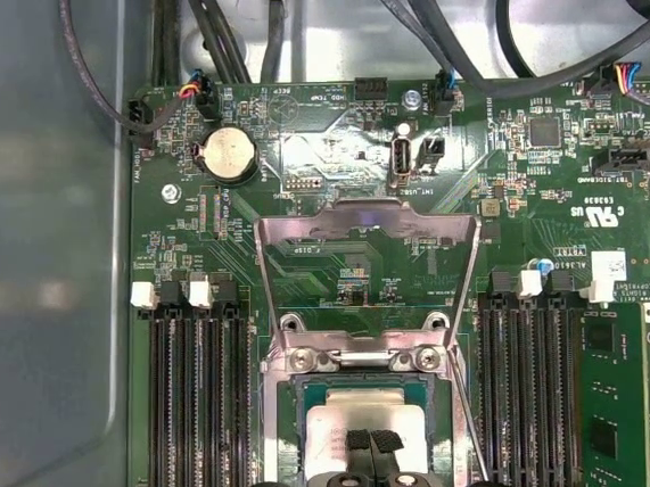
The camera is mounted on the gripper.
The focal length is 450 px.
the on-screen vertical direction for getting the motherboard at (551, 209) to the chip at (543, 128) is up
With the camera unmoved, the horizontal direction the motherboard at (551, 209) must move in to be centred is left.
